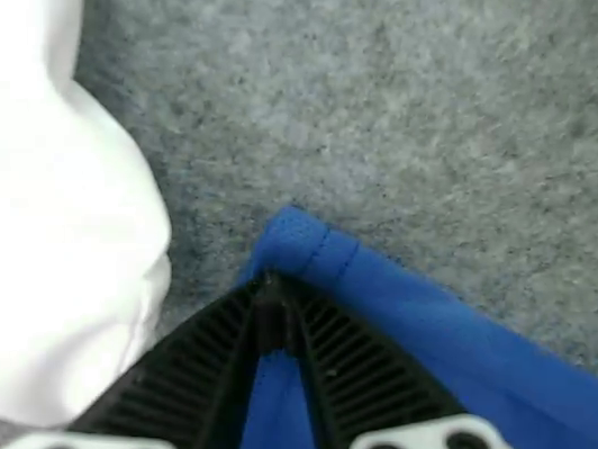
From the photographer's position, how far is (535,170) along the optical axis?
0.117 m

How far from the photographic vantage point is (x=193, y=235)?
0.120 meters

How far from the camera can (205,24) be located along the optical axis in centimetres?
10.3

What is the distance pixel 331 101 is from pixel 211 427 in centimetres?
6.8

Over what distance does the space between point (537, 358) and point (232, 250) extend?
3.03 inches

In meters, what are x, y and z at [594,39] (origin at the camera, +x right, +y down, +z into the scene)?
(0.063, -0.039, 0.107)

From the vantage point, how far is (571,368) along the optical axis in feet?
0.403

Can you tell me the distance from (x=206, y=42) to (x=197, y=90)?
0.033ft

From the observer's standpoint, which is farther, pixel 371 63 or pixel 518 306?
pixel 518 306

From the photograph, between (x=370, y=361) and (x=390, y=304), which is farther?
(x=390, y=304)

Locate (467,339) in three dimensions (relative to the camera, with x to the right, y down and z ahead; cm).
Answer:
(4.0, 2.7, 12.3)

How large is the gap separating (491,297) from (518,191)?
0.028 meters

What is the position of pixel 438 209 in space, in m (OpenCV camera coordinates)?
(0.033, -0.003, 0.120)

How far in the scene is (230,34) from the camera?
10.4 cm

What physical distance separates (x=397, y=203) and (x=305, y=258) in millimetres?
25

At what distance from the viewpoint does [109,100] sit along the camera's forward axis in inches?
4.27

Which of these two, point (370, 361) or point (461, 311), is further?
point (461, 311)

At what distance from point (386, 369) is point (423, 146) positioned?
50mm

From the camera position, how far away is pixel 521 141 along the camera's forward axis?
0.115 meters

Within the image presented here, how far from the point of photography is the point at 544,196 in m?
0.120

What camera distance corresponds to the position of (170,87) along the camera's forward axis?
0.108m
